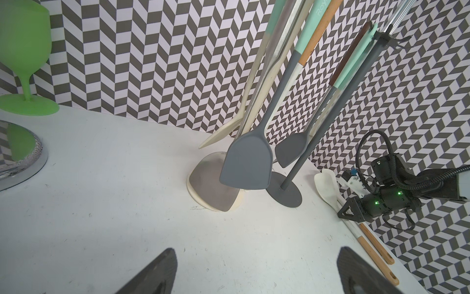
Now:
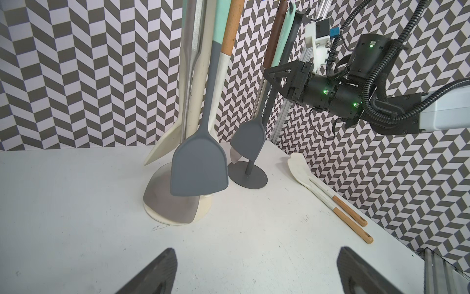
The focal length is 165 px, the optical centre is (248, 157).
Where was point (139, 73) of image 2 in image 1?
[203, 64]
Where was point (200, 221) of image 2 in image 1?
[231, 212]
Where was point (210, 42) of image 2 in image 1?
[290, 50]
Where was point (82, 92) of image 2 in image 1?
[154, 72]
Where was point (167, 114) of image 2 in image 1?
[216, 105]
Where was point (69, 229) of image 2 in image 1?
[128, 188]
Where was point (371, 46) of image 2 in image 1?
moved
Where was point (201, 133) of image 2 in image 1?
[258, 132]
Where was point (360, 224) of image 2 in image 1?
[386, 260]
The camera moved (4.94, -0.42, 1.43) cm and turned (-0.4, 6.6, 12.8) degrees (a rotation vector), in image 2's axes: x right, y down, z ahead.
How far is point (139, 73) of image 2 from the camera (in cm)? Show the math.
Same point in image 1: (203, 64)
Lens distortion: small, but non-square pixels can throw off triangulation
Depth ≈ 40.9 cm
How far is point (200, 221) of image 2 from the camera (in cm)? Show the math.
Same point in image 1: (231, 212)
Lens distortion: small
Corrected for the turn = (231, 212) rotated by (0.4, -6.6, -12.8) degrees = (224, 216)
Parallax in x = 224 - 200 = 24 px
Pixels from centre = 224 - 248 = -24 px
Depth = (focal length * move right - pixels from centre * move ahead) / parallax = (165 * 4.94 - (-24) * 1.43) / 24 = (815.1 - (-34.32)) / 24 = 849.42 / 24 = 35.4 cm
